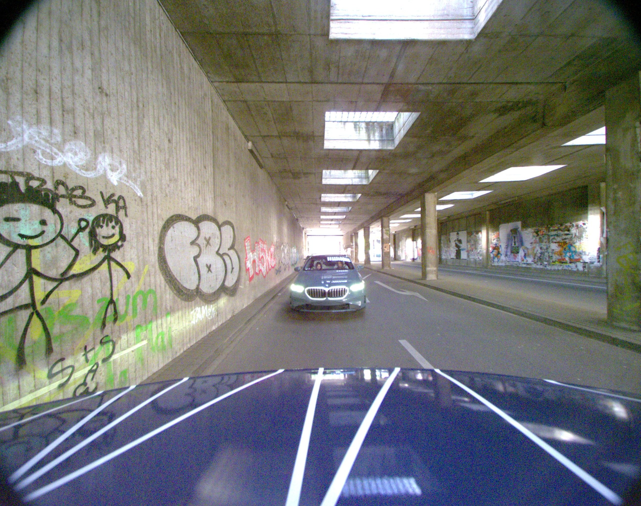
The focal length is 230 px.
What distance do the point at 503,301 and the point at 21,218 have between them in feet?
29.9

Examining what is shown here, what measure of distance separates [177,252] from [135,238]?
797 mm

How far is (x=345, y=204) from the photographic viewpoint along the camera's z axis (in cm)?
1509

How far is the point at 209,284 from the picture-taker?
170 inches

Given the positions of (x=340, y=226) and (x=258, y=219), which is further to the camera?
(x=340, y=226)

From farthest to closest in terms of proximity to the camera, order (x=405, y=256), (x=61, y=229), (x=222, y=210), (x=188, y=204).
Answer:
(x=405, y=256) → (x=222, y=210) → (x=188, y=204) → (x=61, y=229)

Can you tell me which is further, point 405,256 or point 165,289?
point 405,256

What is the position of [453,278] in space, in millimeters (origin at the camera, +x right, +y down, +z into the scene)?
(7503, 1306, 12847)

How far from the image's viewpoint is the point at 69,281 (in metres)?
1.93

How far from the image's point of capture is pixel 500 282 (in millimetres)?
10845

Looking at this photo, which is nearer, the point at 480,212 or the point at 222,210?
the point at 222,210

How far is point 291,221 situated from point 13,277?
16.2 metres

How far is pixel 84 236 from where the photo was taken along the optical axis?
2063 millimetres

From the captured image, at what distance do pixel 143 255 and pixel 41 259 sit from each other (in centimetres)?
102

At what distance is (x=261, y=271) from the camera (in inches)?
327

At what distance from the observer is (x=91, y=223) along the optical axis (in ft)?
6.90

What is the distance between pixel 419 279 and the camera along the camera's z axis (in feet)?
38.5

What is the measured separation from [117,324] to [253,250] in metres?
4.97

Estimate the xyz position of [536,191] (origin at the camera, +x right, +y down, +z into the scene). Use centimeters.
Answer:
(1275, -377, 1335)

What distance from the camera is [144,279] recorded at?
2.74m

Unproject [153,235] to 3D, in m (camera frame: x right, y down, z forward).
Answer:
(-2.17, -0.26, 2.90)

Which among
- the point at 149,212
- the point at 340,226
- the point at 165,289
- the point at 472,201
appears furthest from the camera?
the point at 340,226

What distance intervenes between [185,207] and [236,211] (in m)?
2.21
